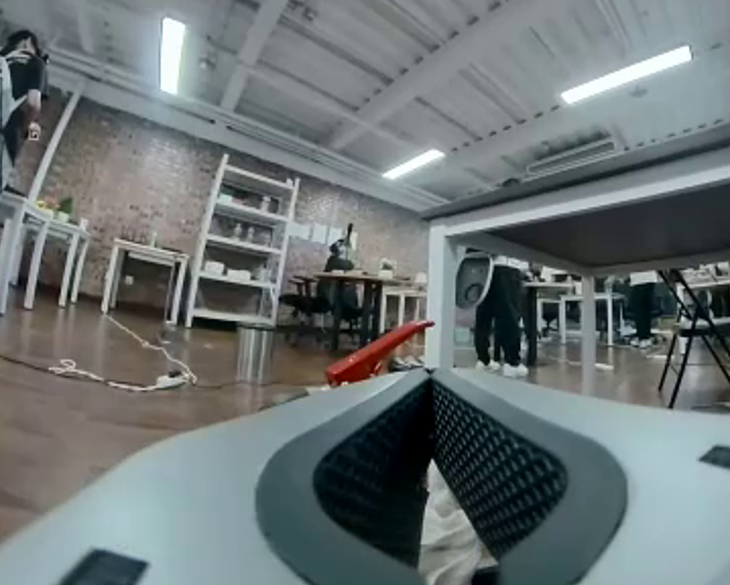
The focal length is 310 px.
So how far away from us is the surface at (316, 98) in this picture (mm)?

3369 mm

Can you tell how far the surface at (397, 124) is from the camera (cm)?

403.3 cm

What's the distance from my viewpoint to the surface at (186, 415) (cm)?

120.0 cm

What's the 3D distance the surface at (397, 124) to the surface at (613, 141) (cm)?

325.3 cm

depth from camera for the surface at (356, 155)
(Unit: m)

5.010 m

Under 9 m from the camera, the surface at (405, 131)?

Yes

